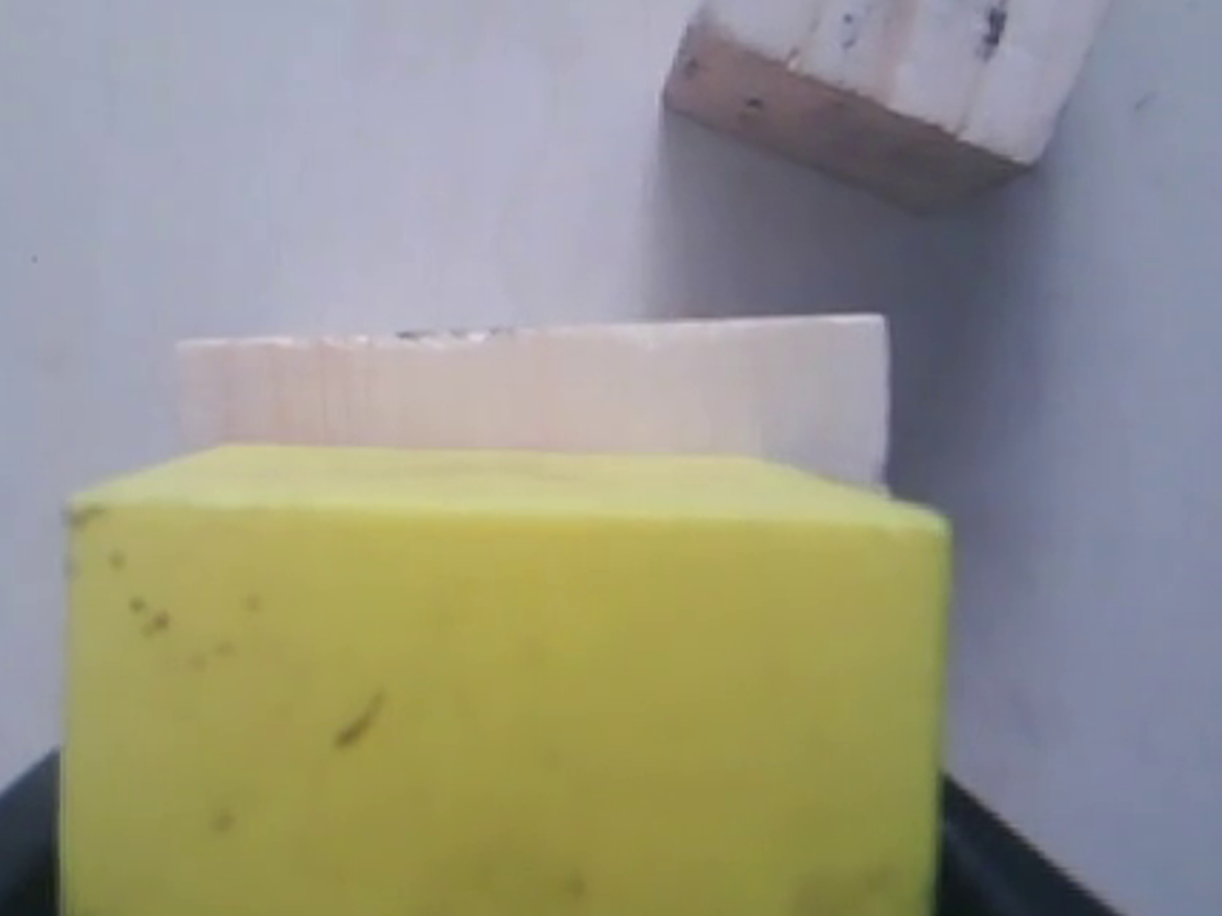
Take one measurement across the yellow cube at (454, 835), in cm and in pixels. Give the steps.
True size: about 5.4 cm
Edge pixels: (64, 835), (934, 835)
Size in the image = 934 - 64 = 870 px
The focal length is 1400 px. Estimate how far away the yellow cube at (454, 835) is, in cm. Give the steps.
Depth = focal length * true size / size in the image = 1400 * 5.4 / 870 = 8.7 cm
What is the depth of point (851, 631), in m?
0.09
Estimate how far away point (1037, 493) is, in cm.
23.3
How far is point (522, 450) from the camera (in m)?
0.16
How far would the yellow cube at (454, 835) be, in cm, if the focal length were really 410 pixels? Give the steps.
Depth = focal length * true size / size in the image = 410 * 5.4 / 870 = 2.5 cm
